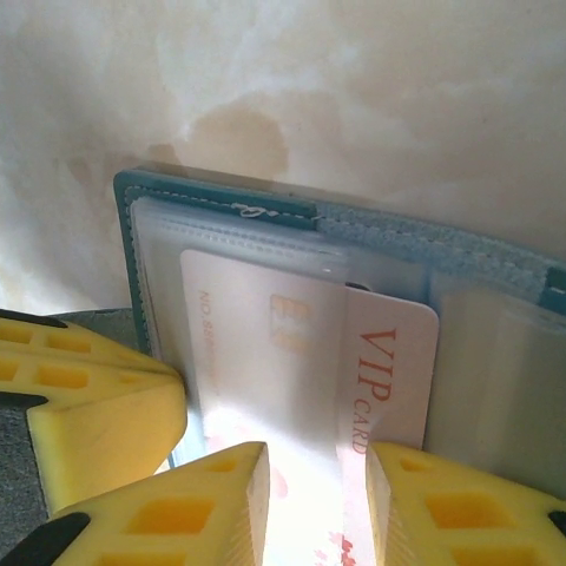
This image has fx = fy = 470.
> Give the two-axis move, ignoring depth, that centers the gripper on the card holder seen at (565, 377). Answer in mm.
37 millimeters to the right; 30 millimeters up
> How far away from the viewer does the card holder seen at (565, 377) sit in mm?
70 millimeters
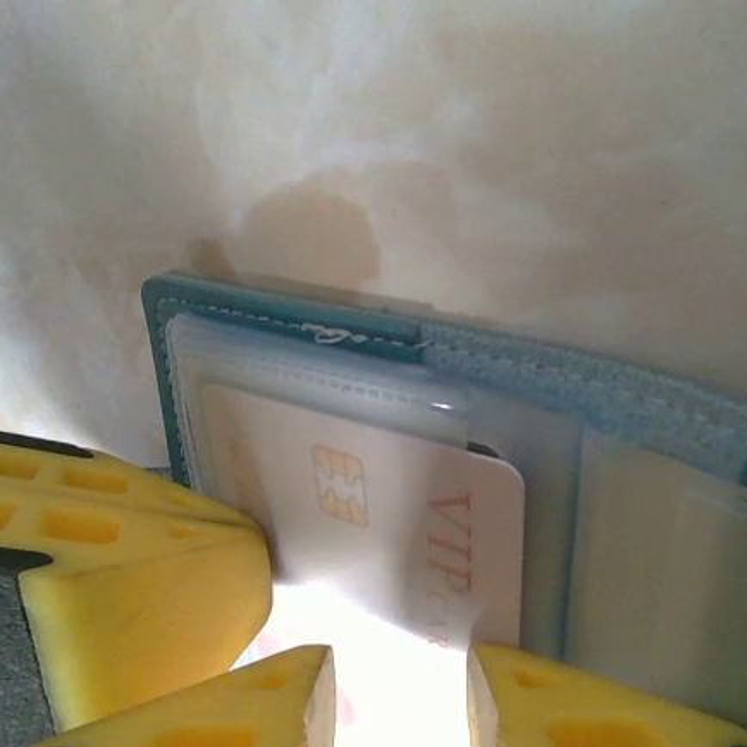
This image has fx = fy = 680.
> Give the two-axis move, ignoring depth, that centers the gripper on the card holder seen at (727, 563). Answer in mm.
33 millimeters to the right; 29 millimeters up
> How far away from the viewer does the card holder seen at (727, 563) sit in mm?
70 millimeters
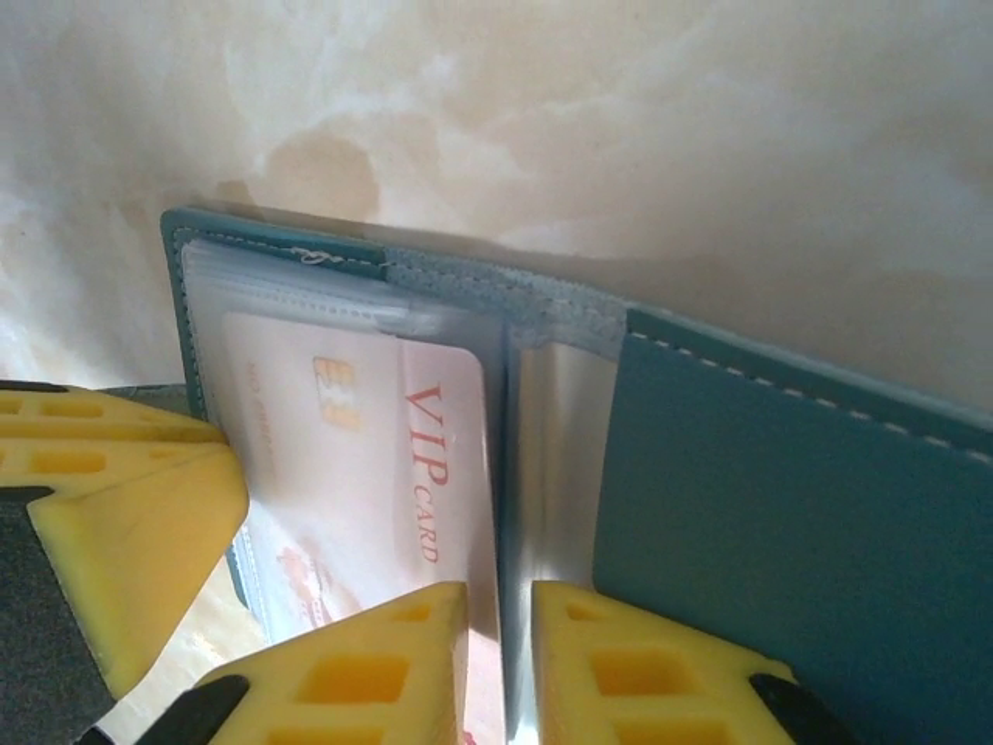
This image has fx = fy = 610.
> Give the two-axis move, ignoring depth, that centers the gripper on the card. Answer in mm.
22 millimeters to the left; 25 millimeters up
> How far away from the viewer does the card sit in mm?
94 millimeters
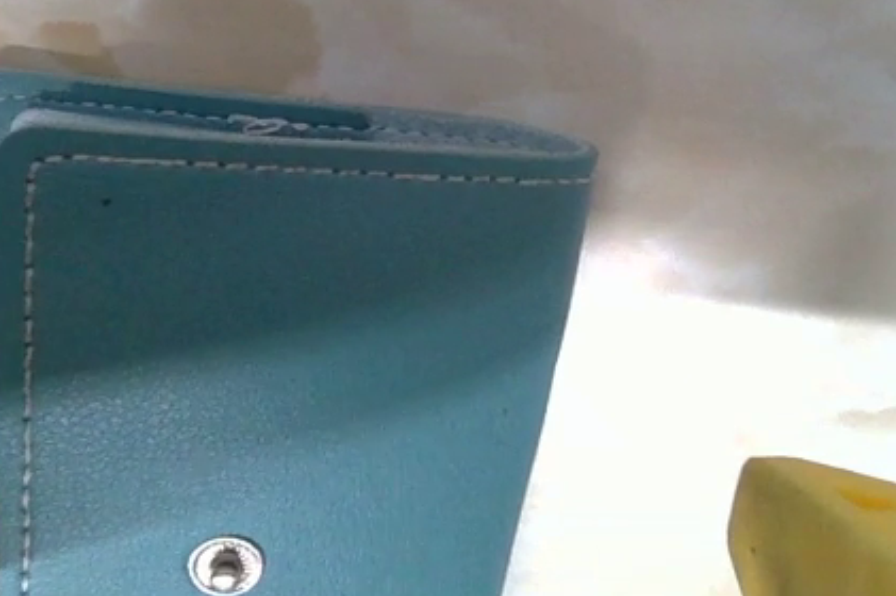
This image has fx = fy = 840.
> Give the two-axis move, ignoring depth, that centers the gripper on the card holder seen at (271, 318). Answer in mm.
11 millimeters to the left; 18 millimeters up
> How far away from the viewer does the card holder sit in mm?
94 millimeters
